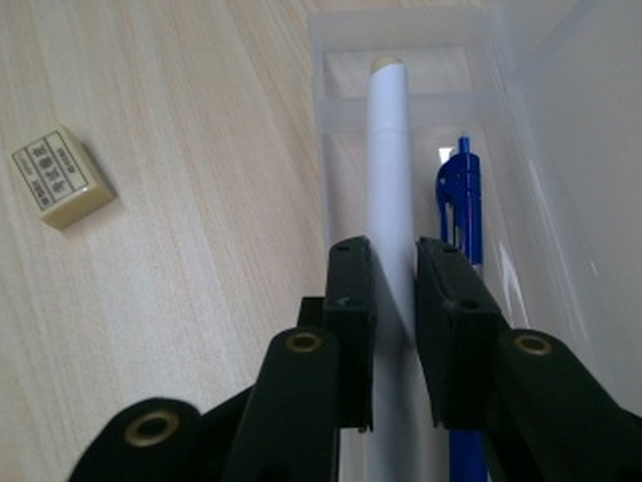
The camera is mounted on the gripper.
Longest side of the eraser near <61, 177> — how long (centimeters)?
Approx. 3.3 cm.
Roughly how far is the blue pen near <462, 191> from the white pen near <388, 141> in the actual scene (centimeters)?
Approx. 6.7 cm.
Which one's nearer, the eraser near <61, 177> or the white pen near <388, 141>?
The white pen.
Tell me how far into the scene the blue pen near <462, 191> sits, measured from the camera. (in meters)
Approx. 0.156 m.
